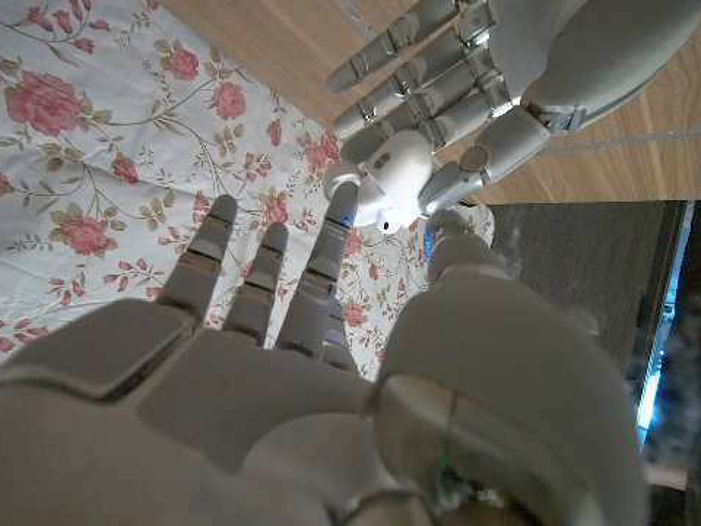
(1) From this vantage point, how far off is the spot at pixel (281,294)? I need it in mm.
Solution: 710 millimetres.
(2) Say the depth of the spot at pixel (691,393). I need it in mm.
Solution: 1338 millimetres.
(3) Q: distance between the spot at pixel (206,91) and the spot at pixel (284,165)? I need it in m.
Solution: 0.187 metres.
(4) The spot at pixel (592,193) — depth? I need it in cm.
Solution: 67.4 centimetres.
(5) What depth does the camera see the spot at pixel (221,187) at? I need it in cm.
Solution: 60.8 centimetres.
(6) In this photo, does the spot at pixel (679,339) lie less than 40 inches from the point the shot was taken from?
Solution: Nope.
